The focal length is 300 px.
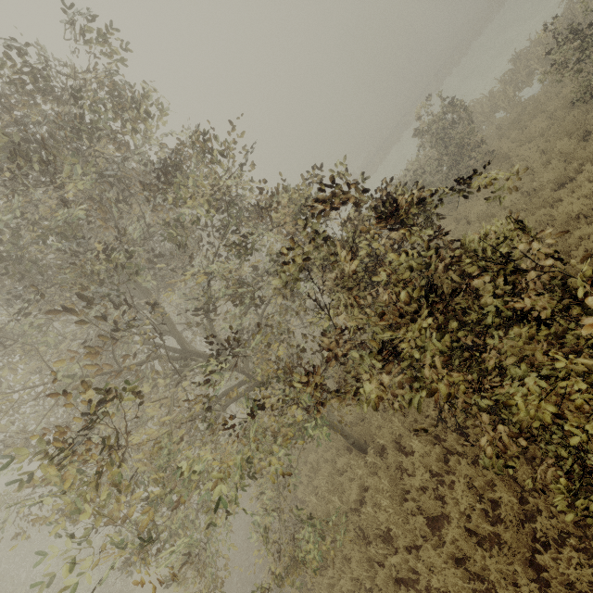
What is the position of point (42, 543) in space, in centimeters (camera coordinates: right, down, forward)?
(-1257, 1221, 1466)

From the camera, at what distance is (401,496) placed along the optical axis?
24.7 ft

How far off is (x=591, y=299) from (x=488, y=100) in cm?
2070

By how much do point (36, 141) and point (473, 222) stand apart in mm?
13444

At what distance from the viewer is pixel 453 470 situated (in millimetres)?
6977

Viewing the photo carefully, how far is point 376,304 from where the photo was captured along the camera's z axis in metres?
4.36

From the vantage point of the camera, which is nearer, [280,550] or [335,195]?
[335,195]

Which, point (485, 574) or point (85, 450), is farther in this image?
point (485, 574)

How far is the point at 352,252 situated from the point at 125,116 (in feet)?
17.5

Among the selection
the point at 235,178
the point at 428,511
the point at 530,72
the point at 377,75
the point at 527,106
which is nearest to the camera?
the point at 235,178

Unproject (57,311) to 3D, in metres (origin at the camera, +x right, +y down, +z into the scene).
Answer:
(-3.24, 0.21, 4.03)

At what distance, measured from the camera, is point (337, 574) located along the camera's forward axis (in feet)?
24.7

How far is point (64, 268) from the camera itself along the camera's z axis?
16.1ft

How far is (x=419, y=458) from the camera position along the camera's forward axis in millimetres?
7395

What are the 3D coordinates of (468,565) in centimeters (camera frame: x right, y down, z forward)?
(322, 504, 555)

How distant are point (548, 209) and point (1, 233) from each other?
12614 mm

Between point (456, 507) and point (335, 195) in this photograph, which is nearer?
point (335, 195)

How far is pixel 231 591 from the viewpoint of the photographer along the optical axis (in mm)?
11156

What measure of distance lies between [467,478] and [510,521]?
88cm

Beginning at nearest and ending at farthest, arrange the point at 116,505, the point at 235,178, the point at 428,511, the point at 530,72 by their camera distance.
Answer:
the point at 116,505 < the point at 235,178 < the point at 428,511 < the point at 530,72
